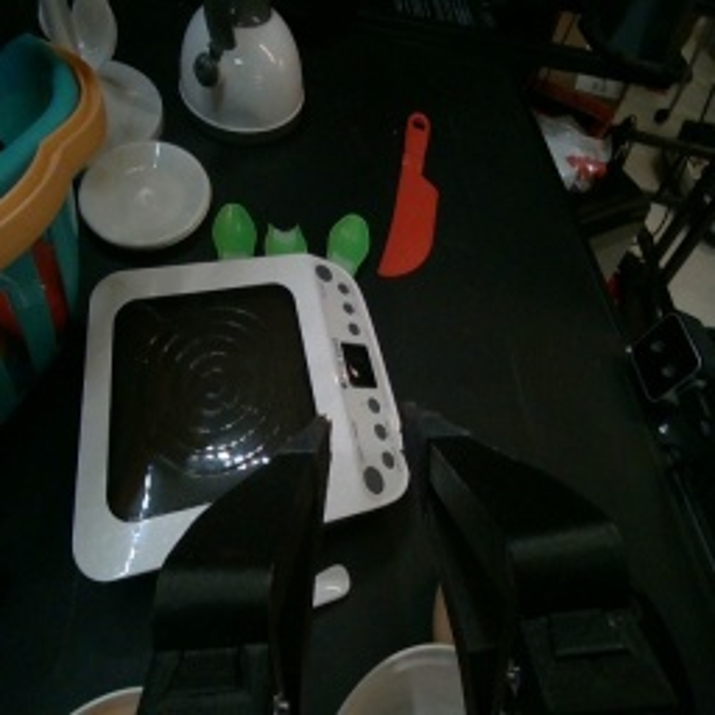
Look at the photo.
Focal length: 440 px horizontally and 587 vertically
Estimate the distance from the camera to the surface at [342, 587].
Approx. 247 millimetres
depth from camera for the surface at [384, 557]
Approx. 260 millimetres
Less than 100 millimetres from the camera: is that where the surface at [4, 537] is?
Nope
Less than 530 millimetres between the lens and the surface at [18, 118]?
Yep
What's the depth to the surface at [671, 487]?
Approx. 318 millimetres
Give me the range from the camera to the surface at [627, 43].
Approx. 546 millimetres
